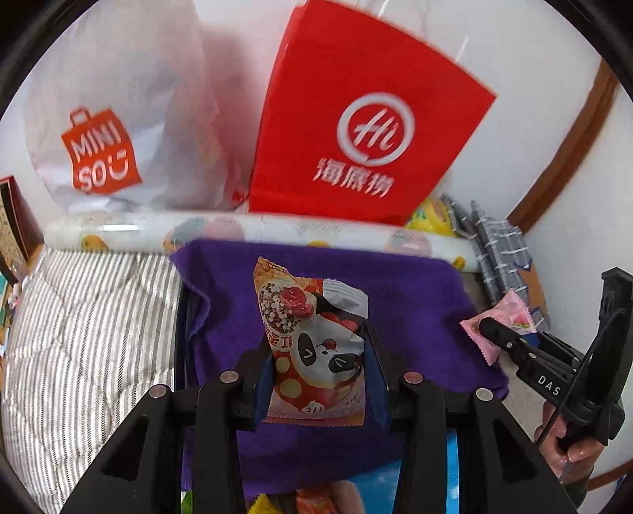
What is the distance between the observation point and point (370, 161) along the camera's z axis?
250 mm

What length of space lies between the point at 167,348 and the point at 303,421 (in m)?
0.136

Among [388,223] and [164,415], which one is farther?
[388,223]

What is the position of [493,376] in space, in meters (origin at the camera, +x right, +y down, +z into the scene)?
(0.207, 0.129, 0.218)

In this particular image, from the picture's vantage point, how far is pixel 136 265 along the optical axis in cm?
19.9

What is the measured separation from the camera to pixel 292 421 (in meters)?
0.102

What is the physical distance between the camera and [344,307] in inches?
4.26

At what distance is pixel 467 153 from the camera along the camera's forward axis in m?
0.372

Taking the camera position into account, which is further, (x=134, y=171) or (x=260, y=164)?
(x=260, y=164)

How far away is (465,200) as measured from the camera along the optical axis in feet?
1.548

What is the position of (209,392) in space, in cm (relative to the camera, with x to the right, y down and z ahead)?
(-3.6, 3.9, 6.5)

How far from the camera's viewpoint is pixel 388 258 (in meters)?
0.283

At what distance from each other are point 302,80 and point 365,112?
7.1cm

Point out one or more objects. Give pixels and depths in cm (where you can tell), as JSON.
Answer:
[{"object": "pink peach candy wrapper", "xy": [510, 316], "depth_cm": 17.9}, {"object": "purple cloth", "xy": [415, 300], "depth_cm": 28.8}, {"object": "panda-printed snack packet", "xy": [312, 344], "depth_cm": 10.0}, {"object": "long fruit-printed roll", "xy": [253, 233], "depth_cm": 22.4}, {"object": "blue-grey checked cloth", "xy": [498, 253], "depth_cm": 32.6}, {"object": "striped quilt", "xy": [87, 316]}]

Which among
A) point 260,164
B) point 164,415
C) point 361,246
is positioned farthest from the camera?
point 361,246

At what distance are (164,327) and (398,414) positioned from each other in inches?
7.77

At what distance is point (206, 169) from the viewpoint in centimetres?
21.7

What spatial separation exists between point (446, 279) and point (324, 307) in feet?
0.885
